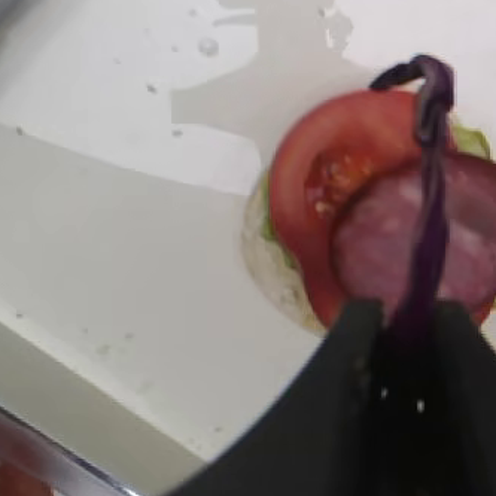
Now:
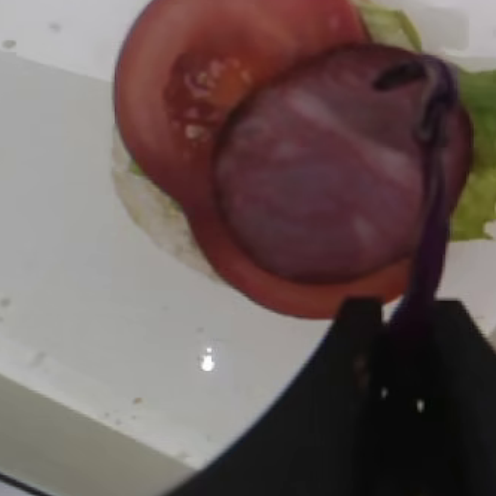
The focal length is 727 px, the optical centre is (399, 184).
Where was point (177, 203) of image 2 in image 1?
[299, 260]
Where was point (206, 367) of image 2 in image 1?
hidden
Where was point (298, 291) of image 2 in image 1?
hidden
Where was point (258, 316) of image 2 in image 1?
hidden
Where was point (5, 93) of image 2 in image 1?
[166, 167]
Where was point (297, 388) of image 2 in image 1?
on the gripper
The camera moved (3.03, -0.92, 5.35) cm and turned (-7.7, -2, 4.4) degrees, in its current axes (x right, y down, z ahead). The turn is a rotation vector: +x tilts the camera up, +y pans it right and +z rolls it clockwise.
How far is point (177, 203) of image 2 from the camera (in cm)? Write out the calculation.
Same point in image 1: (299, 260)
Lens distortion: small
With the camera's turn undone = (299, 260) rotated by (7.7, 2, -4.4) degrees = (328, 168)
Disparity in x = 328 - 177 = 151 px
Pixels from centre = 328 - 399 = -71 px
Depth = (focal length * move right - pixels from centre * move ahead) / disparity = (727 * 3.03 - (-71) * 5.35) / 151 = (2202.81 - (-379.85)) / 151 = 2582.66 / 151 = 17.1 cm
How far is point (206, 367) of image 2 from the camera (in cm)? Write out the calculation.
Same point in image 1: hidden, so can't triangulate
Estimated depth ~ 22.5 cm
